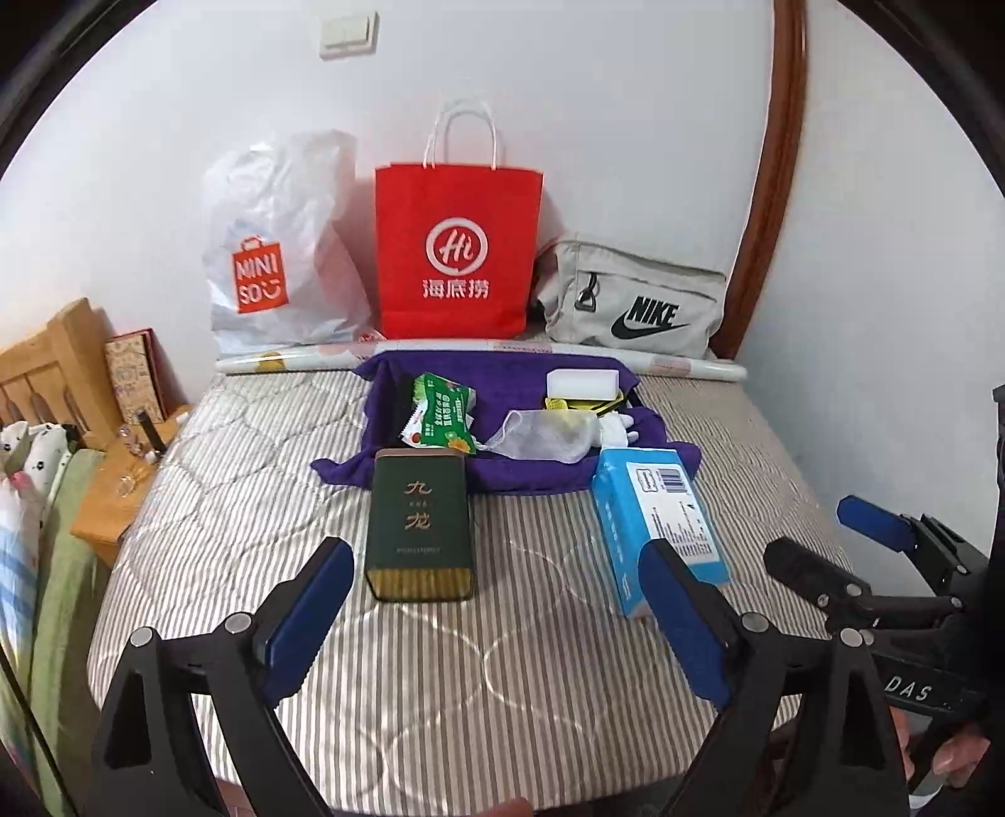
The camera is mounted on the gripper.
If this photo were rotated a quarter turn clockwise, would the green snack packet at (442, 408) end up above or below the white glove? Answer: Above.
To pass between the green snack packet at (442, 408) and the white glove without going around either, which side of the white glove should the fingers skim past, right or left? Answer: Left.
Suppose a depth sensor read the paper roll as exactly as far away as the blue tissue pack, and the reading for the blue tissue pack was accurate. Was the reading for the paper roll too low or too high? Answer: Too low.
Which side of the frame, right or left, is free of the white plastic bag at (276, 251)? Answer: Right.
